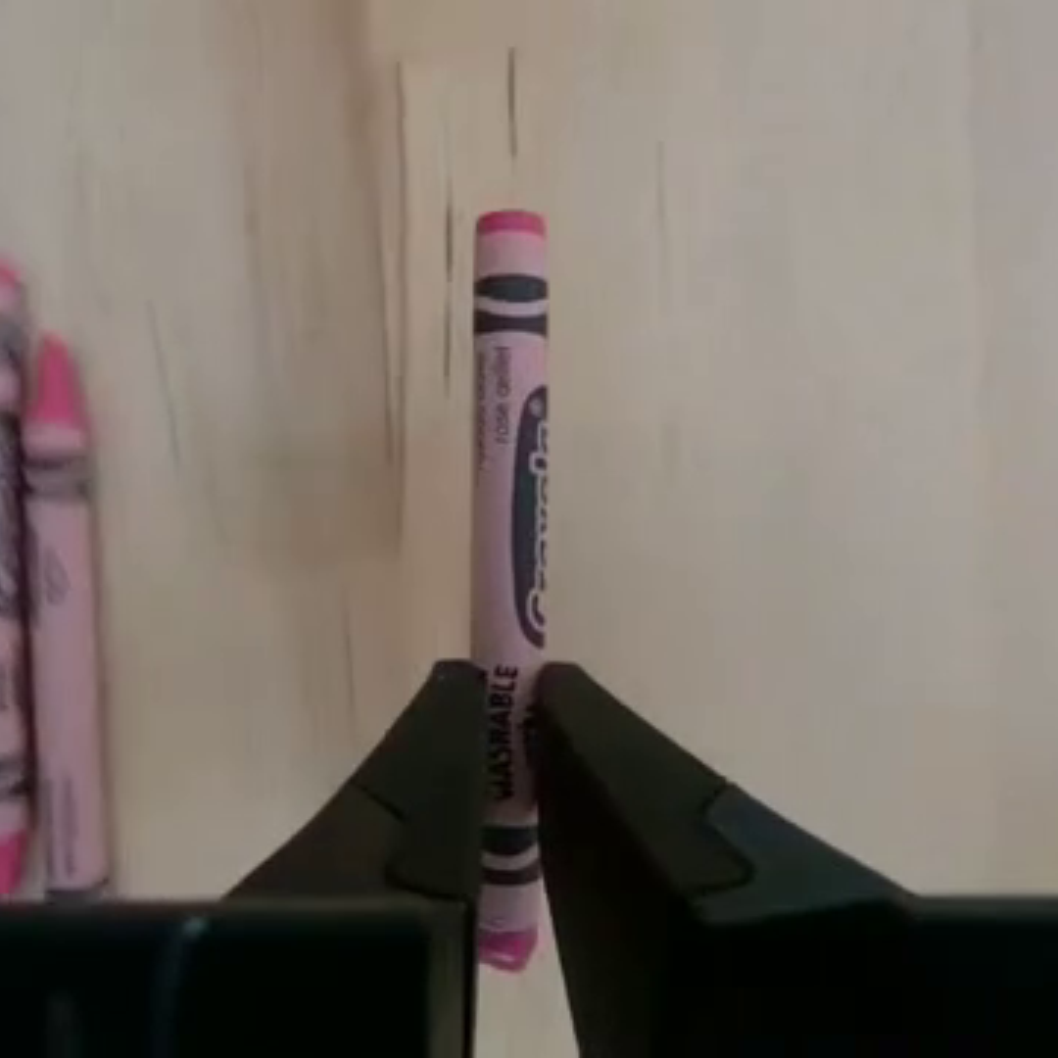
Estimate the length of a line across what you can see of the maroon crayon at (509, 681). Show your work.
Physical size ~ 7.9 cm
Edge pixels: (509, 213), (509, 971)
Apparent size = 971 - 213 = 758 px
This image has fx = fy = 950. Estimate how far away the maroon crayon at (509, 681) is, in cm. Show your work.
Depth = focal length * physical size / apparent size = 950 * 7.9 / 758 = 9.9 cm
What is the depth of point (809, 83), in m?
0.14
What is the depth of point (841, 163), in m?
0.14
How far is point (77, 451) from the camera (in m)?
0.13
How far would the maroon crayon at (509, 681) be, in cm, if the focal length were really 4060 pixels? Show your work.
Depth = focal length * physical size / apparent size = 4060 * 7.9 / 758 = 42.3 cm
